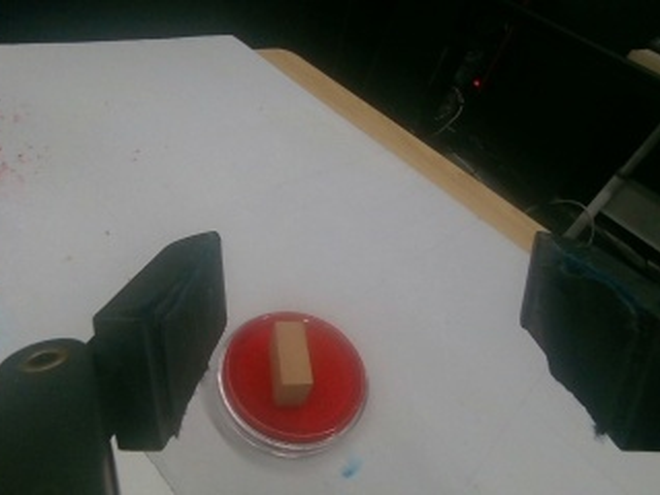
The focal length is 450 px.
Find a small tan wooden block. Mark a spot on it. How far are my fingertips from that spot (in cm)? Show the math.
Where the fingertips would meet: at (375, 273), depth ≈ 11.2 cm
Small tan wooden block: at (289, 361), depth ≈ 21.2 cm
Ahead = object depth − fingertip depth = 21.2 − 11.2 = 10.0 cm
Right of the fingertips ≈ -3.2 cm
Down from the fingertips ≈ 4.8 cm
Total distance = √(ahead² + right² + down²) = √(10.0² + (-3.2)² + 4.8²) = 11.5 cm
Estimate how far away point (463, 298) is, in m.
0.336
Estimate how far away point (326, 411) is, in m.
0.223
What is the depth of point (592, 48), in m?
1.281
